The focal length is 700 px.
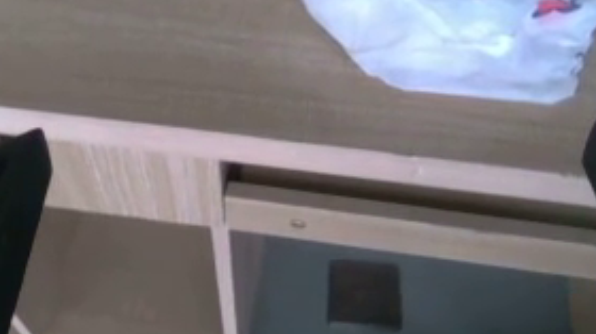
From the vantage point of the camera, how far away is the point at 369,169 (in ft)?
1.397

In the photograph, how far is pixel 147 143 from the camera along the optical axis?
1.396 ft

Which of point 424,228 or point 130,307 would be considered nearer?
point 424,228

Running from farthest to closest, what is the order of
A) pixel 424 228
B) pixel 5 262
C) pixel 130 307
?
1. pixel 130 307
2. pixel 424 228
3. pixel 5 262

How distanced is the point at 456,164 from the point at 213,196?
0.601 feet

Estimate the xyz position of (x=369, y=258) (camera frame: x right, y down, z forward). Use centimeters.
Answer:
(11.8, 15.5, 117.2)

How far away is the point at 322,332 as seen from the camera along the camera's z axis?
1.102 m

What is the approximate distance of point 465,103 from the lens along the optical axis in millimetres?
444

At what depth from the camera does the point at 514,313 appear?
44.84 inches

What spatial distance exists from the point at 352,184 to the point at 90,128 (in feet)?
0.651

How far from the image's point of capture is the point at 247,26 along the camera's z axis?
46.6cm

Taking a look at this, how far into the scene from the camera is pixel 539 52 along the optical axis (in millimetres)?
421

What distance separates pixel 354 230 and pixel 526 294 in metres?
0.722

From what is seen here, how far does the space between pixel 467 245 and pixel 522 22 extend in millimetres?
202

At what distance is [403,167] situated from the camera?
16.60 inches

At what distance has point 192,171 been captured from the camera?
48.3 cm

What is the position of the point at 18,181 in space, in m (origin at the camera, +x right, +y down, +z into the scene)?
(-0.045, 0.003, 0.110)

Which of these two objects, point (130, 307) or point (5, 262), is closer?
point (5, 262)

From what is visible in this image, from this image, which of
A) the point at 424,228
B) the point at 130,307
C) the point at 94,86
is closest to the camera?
the point at 94,86

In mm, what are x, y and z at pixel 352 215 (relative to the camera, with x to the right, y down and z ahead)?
(40, 37, 519)

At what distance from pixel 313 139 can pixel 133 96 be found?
115 mm

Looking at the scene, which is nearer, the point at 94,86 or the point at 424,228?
the point at 94,86

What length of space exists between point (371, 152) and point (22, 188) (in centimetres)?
31.6
